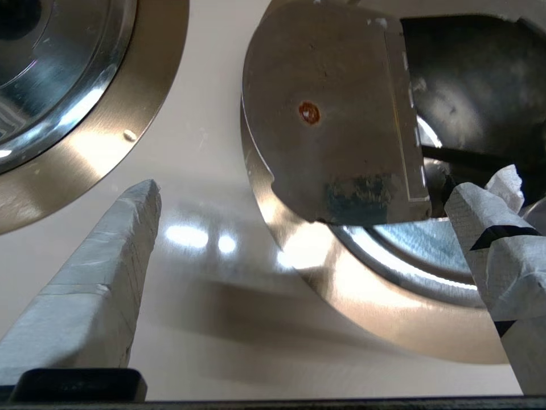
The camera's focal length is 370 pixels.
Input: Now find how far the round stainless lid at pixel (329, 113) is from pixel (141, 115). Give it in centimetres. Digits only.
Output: 12.5
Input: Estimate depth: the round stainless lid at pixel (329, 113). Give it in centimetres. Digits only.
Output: 23.0
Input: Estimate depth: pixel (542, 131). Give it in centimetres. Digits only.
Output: 24.2
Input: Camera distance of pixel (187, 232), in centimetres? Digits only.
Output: 23.6
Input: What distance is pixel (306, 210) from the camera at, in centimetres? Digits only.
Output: 22.7
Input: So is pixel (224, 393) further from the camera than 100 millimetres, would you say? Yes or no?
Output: Yes
